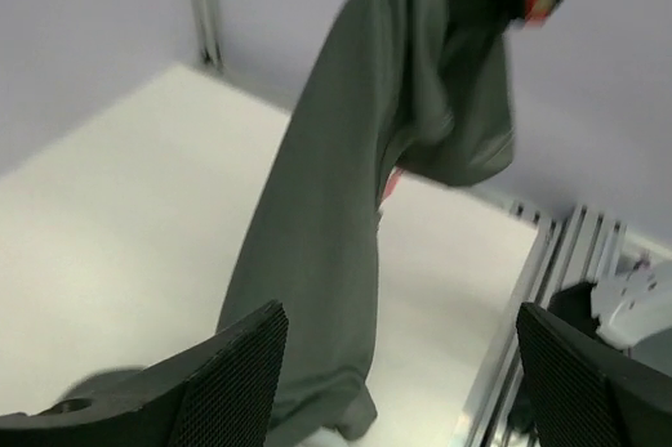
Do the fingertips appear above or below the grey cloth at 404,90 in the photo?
below
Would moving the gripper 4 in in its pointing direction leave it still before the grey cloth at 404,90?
yep
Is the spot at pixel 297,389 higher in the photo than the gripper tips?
nope
